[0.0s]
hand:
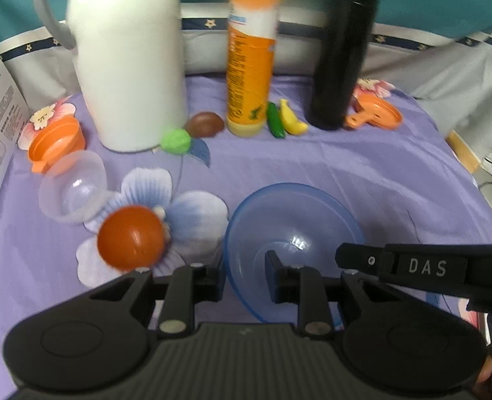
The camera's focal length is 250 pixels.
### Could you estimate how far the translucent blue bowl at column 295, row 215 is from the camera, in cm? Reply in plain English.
Somewhere near 17.6 centimeters.

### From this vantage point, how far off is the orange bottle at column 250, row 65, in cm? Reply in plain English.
The camera is 24.1 centimeters from the orange bottle at column 250, row 65.

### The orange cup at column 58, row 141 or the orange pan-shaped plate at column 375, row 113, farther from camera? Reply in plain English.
The orange pan-shaped plate, it's more distant.

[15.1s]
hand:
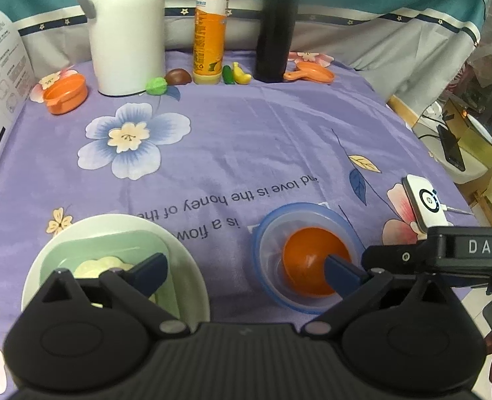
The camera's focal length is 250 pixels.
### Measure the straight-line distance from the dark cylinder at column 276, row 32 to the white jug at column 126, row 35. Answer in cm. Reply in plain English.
~26.4 centimeters

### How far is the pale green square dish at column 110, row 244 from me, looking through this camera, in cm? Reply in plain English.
Looks like 21.0 centimeters.

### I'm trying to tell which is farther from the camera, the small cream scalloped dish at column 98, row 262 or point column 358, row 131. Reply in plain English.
point column 358, row 131

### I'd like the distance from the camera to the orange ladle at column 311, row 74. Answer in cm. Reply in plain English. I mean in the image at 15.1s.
Close to 48.9 centimeters.

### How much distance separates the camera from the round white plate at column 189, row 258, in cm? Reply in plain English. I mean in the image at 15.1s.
Approximately 20.6 centimeters.

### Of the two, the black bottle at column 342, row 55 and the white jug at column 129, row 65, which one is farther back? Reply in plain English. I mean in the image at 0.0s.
I think the black bottle.

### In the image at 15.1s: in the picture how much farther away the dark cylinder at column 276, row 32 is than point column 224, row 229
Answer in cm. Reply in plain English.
Around 12.6 centimeters deeper.

